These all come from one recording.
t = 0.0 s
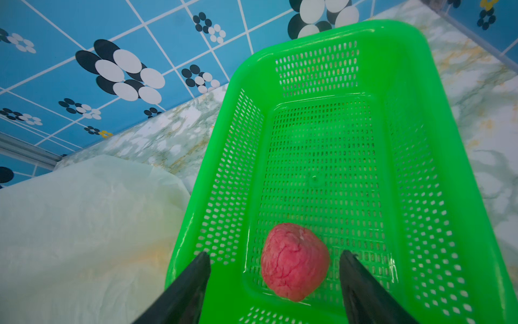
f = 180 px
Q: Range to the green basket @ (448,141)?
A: 15 centimeters
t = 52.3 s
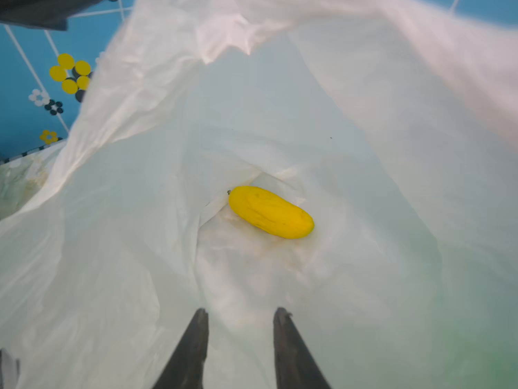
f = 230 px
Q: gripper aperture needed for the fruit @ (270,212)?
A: 5 centimeters
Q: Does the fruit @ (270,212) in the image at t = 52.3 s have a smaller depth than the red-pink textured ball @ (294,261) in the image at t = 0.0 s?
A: no
